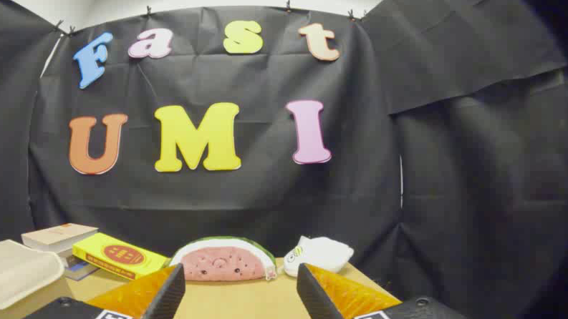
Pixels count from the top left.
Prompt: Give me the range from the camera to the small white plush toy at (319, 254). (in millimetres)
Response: 557

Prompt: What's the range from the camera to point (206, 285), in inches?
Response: 19.7

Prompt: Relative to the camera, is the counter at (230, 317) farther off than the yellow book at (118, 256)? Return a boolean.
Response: false

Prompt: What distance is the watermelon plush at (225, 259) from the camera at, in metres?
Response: 0.529

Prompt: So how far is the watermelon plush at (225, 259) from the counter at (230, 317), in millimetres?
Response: 191

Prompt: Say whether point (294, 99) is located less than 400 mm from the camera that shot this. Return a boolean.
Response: false

